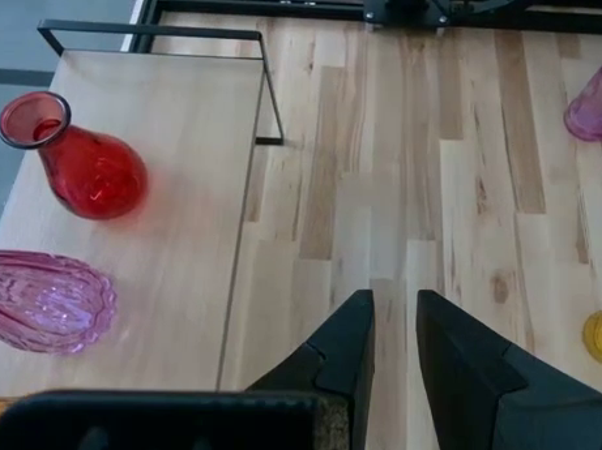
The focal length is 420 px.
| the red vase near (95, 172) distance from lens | 31.3 centimeters. |
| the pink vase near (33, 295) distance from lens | 26.5 centimeters. |
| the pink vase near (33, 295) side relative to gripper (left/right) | Left. |
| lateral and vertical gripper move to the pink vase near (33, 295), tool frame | Left: 21.8 centimeters, then down: 7.0 centimeters. |
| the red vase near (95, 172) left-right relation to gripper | Left. |
